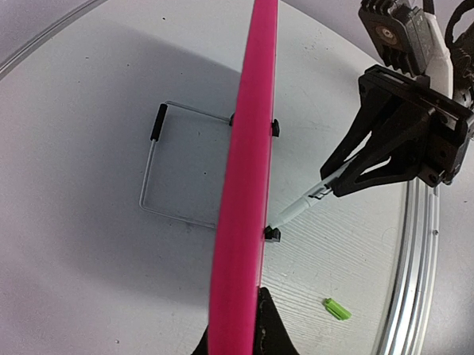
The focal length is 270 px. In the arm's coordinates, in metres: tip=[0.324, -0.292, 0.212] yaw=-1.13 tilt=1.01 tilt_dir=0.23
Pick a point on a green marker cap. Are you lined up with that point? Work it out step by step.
Green marker cap: at (331, 305)
Going straight down, the gripper lands at: (189, 298)
Gap right in the picture ≈ 0.180 m
Gap up in the picture ≈ -0.013 m
Picture right, in the arm's axes = (cos(yaw), sin(yaw)) = (cos(-1.13), sin(-1.13)) = (0.427, -0.904)
Picture up, in the arm's axes = (-sin(yaw), cos(yaw)) = (0.904, 0.427)
Move = gap right × picture right + gap up × picture up = 0.180 × (0.427, -0.904) + (-0.013) × (0.904, 0.427) = (0.065, -0.168) m
New position = tip + move = (0.324, -0.292) + (0.065, -0.168) = (0.389, -0.460) m
Length of the move = √(0.065² + (-0.168)²) = 0.180 m
Lined up (within 0.02 m)? 0.180 ≥ 0.02, so no
